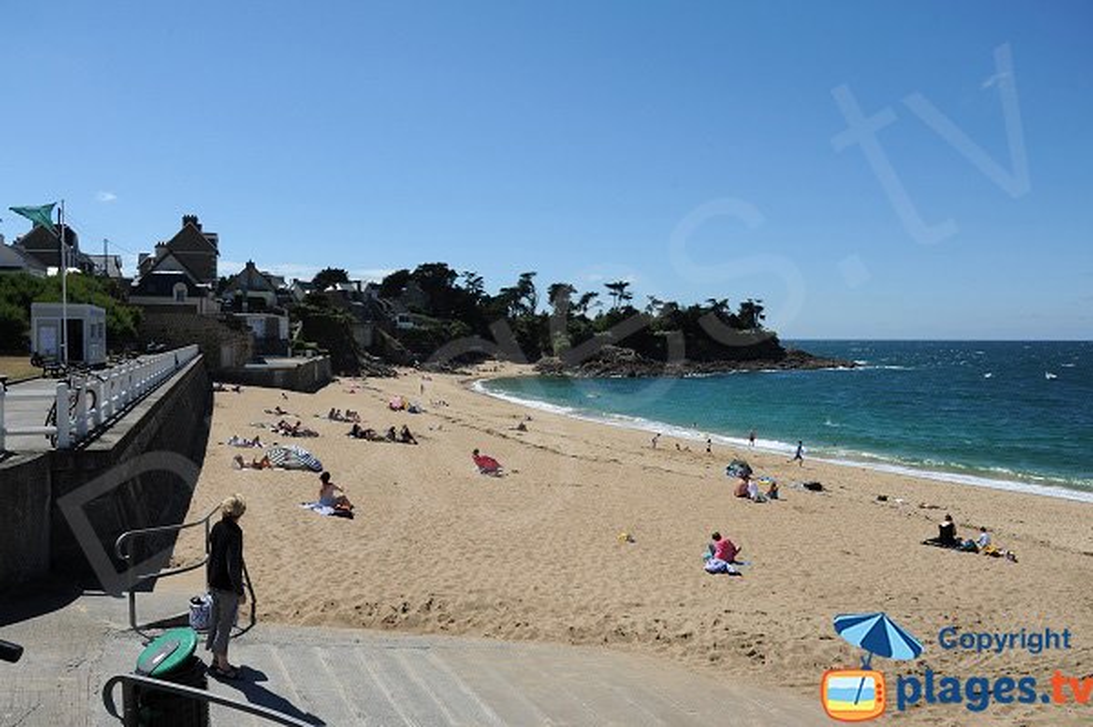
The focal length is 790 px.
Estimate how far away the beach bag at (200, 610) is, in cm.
698.8
